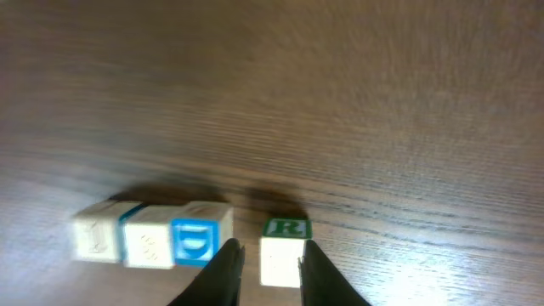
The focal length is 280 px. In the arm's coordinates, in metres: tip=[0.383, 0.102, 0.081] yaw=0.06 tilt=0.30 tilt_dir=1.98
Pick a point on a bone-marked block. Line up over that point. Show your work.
Bone-marked block: pixel (287, 232)
Where the gripper would land: (284, 186)
Error right in the image ≈ 0.004 m
Error up in the image ≈ -0.022 m
Image right, in the arm's axes = (cos(yaw), sin(yaw)) = (cos(0.06), sin(0.06)) = (0.998, 0.060)
Image up, in the arm's axes = (-sin(yaw), cos(yaw)) = (-0.060, 0.998)
Move = error right · image right + error up · image up = 0.004 · (0.998, 0.060) + (-0.022) · (-0.060, 0.998) = (0.005, -0.022) m
Goal = tip + move = (0.383, 0.102) + (0.005, -0.022) = (0.388, 0.080) m
Distance to move = √(0.005² + (-0.022)²) = 0.023 m
Lined up to begin with (within 0.02 m)? 0.023 ≥ 0.02, so no
